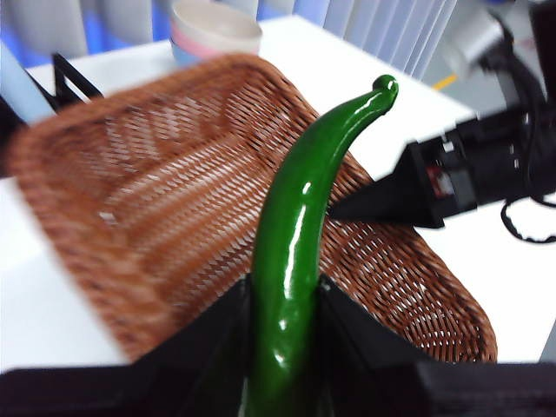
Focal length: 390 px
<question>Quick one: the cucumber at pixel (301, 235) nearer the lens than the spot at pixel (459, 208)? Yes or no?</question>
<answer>yes</answer>
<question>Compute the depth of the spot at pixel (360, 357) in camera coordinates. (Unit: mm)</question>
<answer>82 mm</answer>
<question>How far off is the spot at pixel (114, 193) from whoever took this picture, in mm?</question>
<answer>310 mm</answer>
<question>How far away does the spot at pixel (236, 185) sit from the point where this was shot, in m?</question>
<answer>0.351 m</answer>
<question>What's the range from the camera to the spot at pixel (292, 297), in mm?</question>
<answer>113 mm</answer>
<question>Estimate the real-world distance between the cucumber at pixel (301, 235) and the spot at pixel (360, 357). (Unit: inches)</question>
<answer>1.8 in</answer>
